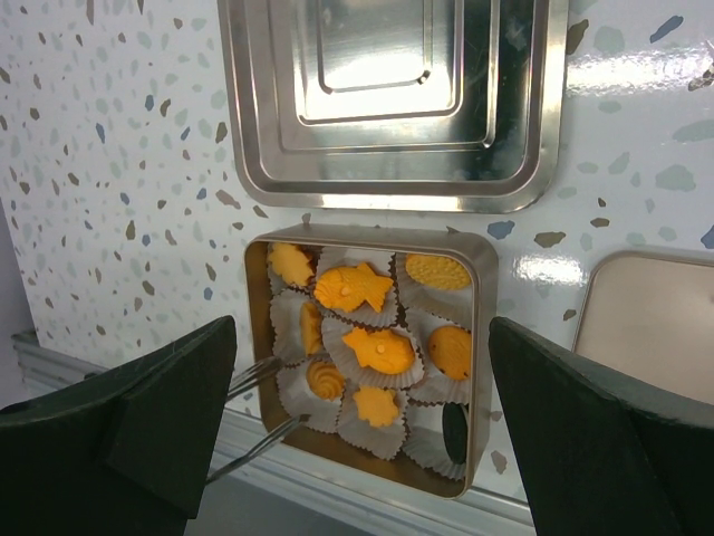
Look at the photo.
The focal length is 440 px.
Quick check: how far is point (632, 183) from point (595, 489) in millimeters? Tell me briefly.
Straight-line distance, point (632, 183) to point (595, 489): 233 mm.
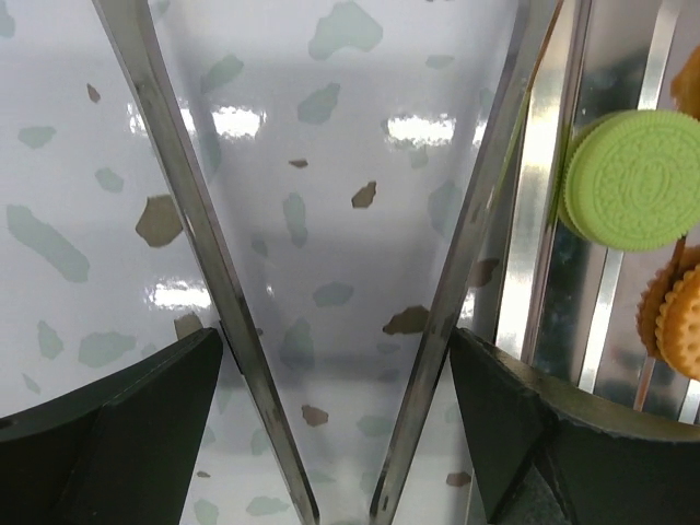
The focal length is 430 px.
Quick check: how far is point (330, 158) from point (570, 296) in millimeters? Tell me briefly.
Straight-line distance, point (330, 158) to point (570, 296): 97 mm.
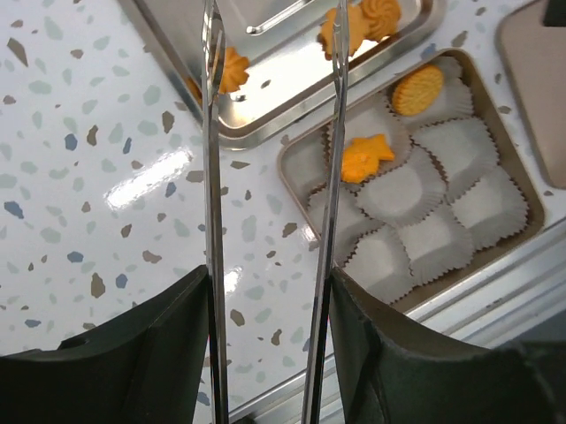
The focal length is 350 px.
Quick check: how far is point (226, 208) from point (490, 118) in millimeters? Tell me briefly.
Straight-line distance, point (226, 208) to point (490, 118): 255 mm.
